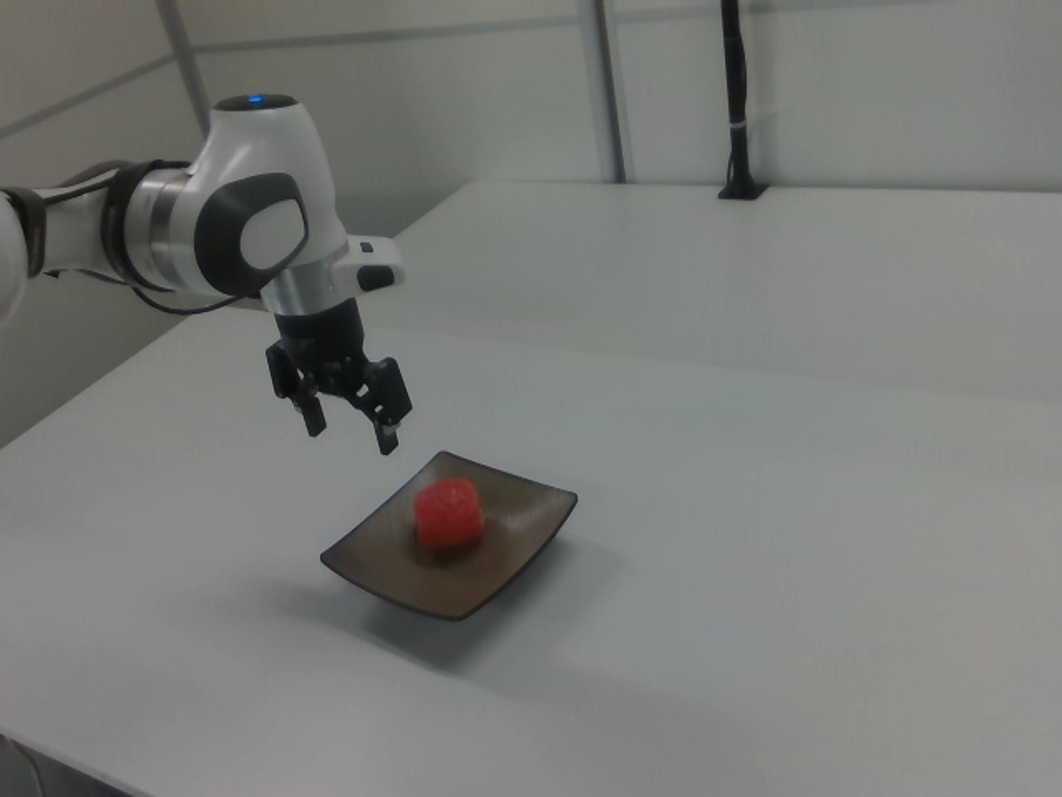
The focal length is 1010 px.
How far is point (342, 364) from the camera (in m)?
0.938
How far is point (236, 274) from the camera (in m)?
0.772
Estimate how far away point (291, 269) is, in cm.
85.9
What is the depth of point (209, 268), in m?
0.759
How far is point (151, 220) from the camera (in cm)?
76.6
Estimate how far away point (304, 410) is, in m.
1.010
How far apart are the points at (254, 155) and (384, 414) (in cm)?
27.2
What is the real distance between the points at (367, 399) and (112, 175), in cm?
29.5
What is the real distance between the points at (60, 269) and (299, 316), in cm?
20.8
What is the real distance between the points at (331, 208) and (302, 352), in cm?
13.6
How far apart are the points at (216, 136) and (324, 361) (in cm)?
22.2
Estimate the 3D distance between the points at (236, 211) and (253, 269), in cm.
4.6
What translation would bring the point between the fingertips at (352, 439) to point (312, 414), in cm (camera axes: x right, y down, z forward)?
-4.1, -2.5, 0.5
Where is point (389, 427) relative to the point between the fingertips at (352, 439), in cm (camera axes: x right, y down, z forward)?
4.3, -1.3, -4.7
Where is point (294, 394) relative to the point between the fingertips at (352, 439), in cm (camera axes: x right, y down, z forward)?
-5.5, -4.5, -1.4
